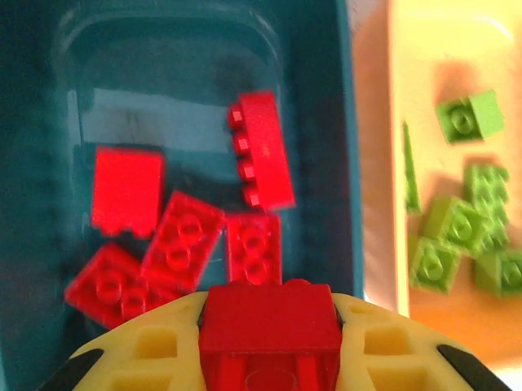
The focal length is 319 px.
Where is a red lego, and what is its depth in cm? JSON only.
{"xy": [268, 334], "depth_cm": 6.6}
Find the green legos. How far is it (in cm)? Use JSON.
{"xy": [457, 237], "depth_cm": 21.9}
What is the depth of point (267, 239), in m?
0.188
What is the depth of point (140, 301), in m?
0.173
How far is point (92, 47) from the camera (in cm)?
17.9
